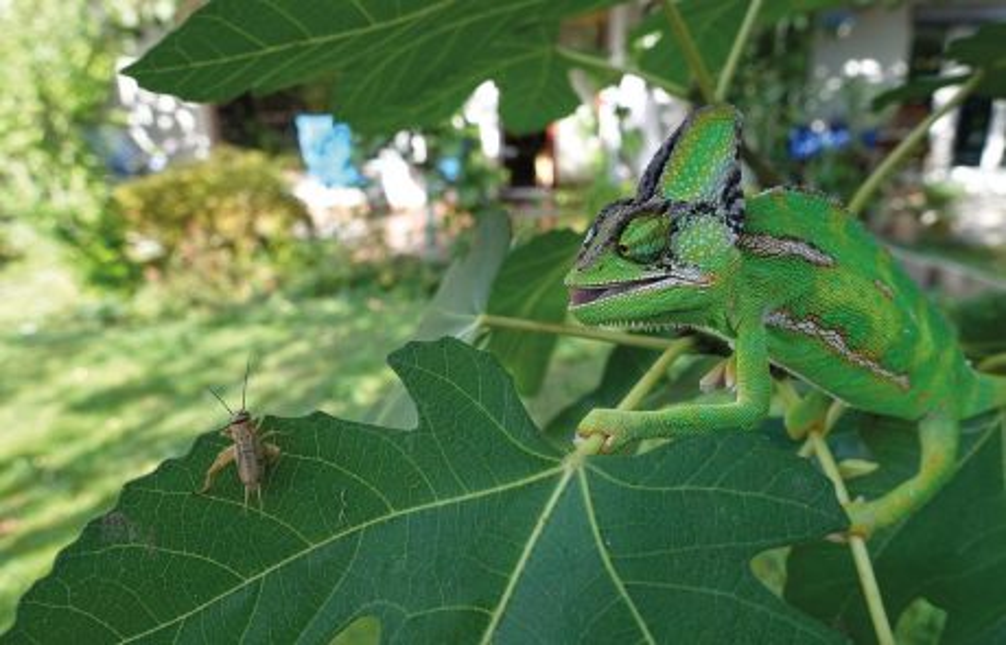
Give me the range from the camera to the plant stem located at (574, 331). Use millimeters. Answer in JSON. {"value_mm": 493}
How far does the camera sit from the spot at pixel (418, 501)? Use millimeters. Answer in JSON. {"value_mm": 398}
Tell me how far into the scene the spot at pixel (189, 538) sits, measured from the camera. Use millimeters. Answer in JSON. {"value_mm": 381}
What's the depth to the spot at pixel (399, 538)? Use millimeters. Answer in JSON. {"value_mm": 395}
What's the depth to the spot at pixel (722, 267)? Use millimeters. Answer in JSON. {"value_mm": 414}
Kindly provide the distance between the spot at pixel (722, 267) and the plant stem located at (574, 331). Use millimeters. Answer in JSON. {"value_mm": 89}
